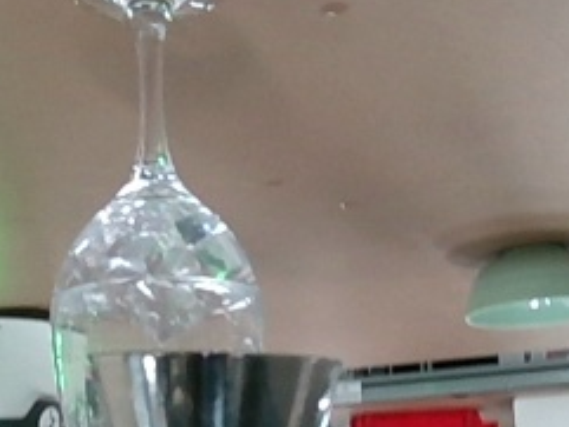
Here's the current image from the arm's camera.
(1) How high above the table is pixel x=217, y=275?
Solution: approximately 12.9 cm
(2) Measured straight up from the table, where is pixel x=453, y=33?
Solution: approximately 0.0 cm
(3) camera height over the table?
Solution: approximately 20.5 cm
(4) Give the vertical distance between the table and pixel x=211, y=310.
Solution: approximately 14.1 cm
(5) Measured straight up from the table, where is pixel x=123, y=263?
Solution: approximately 12.4 cm
